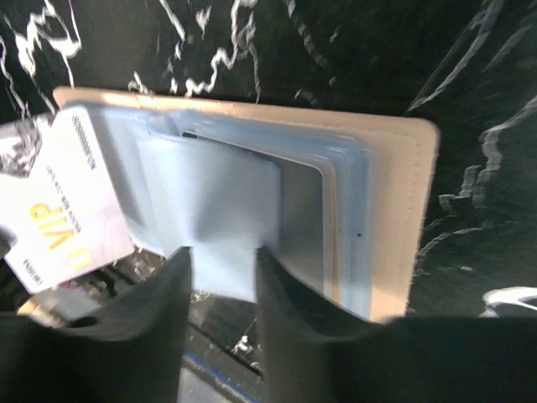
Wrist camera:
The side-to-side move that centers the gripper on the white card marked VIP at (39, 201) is 7.7 centimetres to the left.
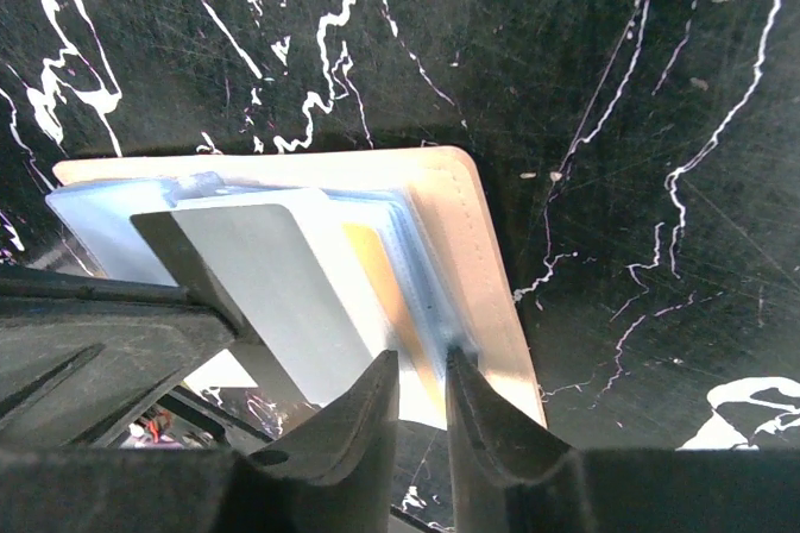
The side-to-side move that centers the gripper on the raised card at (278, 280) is 3.8 centimetres to the left.
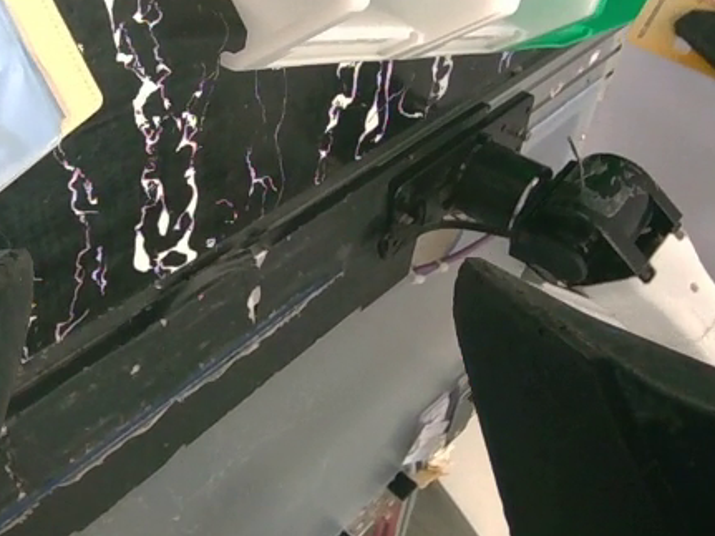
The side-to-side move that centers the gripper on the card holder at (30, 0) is 7.2 centimetres to the left.
